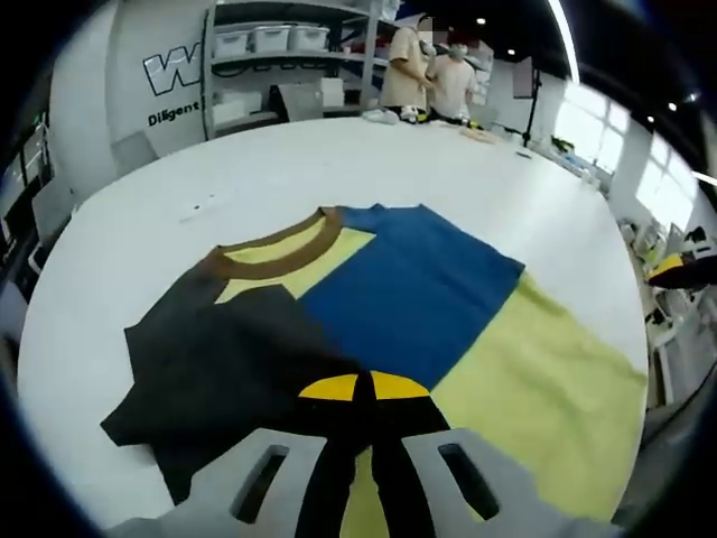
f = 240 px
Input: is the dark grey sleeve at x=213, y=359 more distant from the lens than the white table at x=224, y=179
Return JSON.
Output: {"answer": false}
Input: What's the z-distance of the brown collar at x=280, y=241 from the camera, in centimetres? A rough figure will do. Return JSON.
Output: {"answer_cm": 22}
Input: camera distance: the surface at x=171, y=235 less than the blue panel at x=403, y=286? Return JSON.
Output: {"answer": false}
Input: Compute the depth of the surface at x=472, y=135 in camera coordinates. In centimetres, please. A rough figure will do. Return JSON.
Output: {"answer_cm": 89}
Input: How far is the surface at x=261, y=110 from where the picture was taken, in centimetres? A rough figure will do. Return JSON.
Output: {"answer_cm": 169}
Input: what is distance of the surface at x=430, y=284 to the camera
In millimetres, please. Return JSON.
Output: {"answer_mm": 187}
